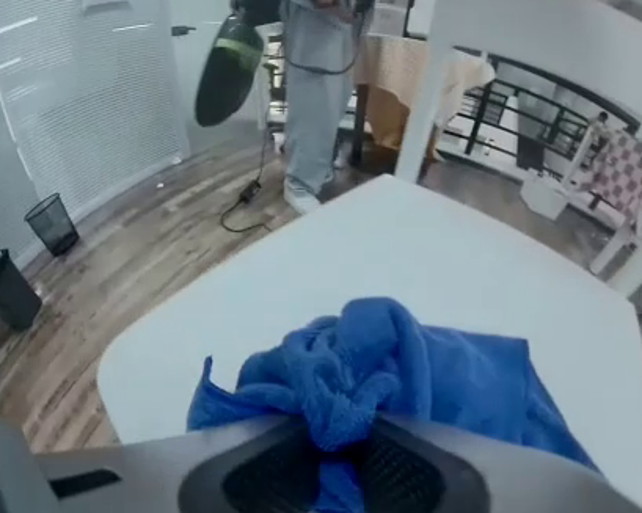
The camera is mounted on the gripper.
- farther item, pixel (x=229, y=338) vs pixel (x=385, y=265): pixel (x=385, y=265)
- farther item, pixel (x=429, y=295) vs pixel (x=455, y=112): pixel (x=455, y=112)
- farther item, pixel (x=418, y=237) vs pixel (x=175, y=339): pixel (x=418, y=237)
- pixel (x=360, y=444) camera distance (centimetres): 7.9
